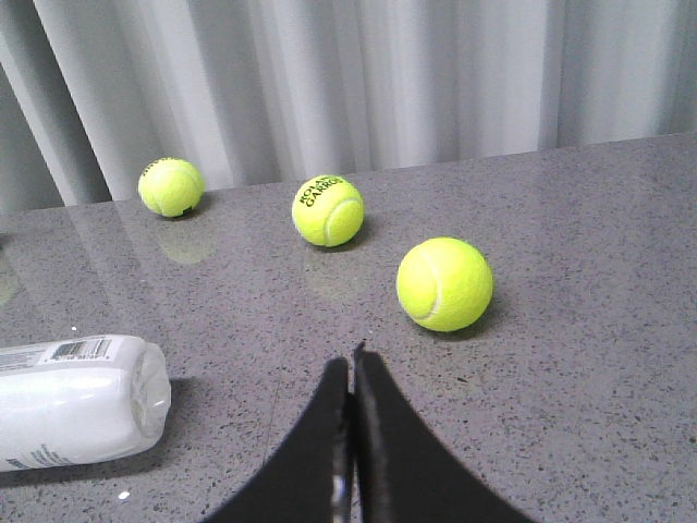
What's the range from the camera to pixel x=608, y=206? About 51.0 cm.
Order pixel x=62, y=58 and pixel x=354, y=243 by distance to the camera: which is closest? Pixel x=354, y=243.
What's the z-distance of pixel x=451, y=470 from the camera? About 7.2 cm.
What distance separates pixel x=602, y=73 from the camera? About 63.1 cm.
